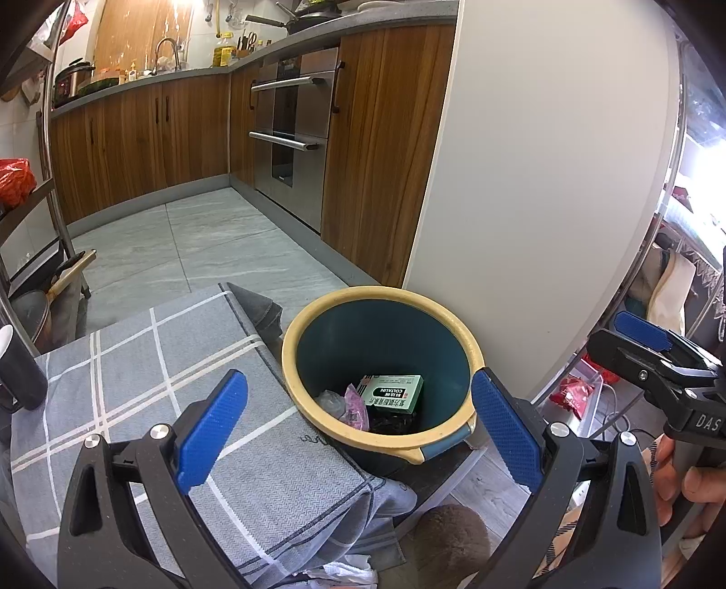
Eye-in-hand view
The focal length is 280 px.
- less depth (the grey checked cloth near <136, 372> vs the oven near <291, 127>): The grey checked cloth.
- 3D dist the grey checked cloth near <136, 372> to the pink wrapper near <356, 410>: 34.4 cm.
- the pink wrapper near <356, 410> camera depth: 42.8 cm.
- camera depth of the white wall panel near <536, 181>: 26.2 cm.
